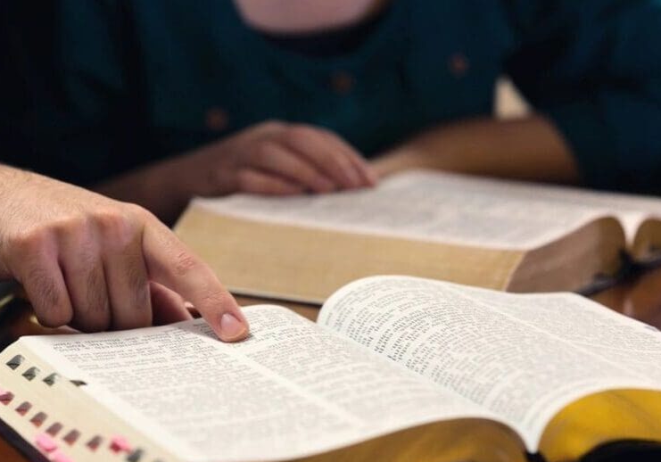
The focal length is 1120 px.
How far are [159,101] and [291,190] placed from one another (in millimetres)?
292

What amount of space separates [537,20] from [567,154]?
0.21m

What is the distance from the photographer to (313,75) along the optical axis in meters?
1.32

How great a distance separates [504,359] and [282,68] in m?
0.77

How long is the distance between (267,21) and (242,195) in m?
0.32

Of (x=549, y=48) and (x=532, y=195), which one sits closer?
(x=532, y=195)

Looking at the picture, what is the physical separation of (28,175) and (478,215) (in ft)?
1.33

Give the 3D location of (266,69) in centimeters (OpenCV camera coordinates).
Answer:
(-8, -19, 131)

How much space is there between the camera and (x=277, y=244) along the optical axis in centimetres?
90

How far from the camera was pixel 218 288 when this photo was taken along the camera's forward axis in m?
0.67

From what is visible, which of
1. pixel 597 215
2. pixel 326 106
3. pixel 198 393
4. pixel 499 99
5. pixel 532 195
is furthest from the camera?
pixel 499 99

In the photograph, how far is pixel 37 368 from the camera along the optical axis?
60 cm

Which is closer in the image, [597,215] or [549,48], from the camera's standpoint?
[597,215]

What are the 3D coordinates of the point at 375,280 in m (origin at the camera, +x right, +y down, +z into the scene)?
(0.03, 0.03, 0.73)

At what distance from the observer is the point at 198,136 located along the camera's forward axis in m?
1.33

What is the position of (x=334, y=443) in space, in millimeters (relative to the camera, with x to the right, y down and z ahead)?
(2, 95, 497)

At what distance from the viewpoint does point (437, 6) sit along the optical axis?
1392 millimetres

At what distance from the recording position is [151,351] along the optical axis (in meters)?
0.62

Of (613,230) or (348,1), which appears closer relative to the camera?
(613,230)

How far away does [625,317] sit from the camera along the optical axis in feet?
2.41

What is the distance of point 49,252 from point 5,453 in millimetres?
142

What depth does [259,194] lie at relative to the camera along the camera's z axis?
108cm

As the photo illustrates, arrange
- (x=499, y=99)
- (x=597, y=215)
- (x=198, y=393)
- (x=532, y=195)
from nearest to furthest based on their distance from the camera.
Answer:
(x=198, y=393)
(x=597, y=215)
(x=532, y=195)
(x=499, y=99)
